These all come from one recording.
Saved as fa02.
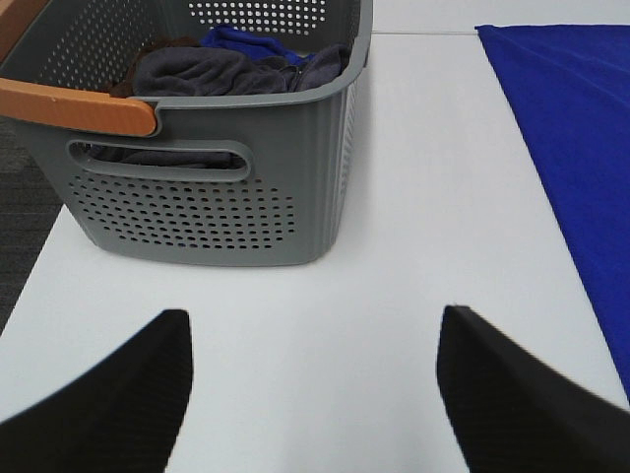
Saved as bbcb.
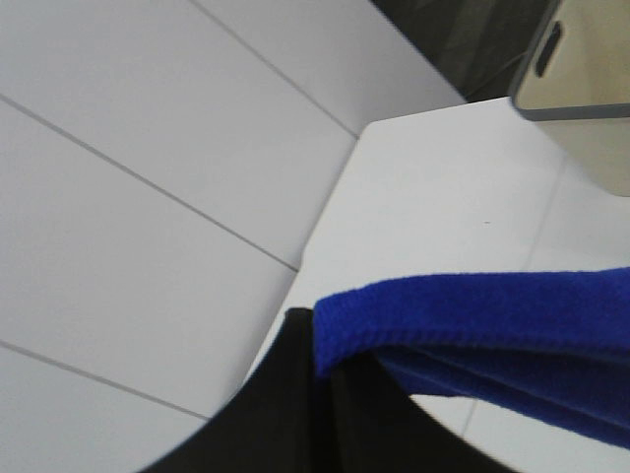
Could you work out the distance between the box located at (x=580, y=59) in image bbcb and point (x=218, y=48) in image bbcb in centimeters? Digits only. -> 73.0
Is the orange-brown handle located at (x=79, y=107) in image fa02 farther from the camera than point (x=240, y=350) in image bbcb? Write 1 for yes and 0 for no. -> 0
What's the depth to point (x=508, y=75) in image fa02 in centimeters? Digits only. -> 61.6
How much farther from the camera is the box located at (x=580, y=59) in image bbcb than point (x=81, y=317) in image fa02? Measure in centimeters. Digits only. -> 26.2
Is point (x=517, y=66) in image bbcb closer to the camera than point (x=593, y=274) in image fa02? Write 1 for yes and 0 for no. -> 0
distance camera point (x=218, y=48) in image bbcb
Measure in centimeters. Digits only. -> 108.4
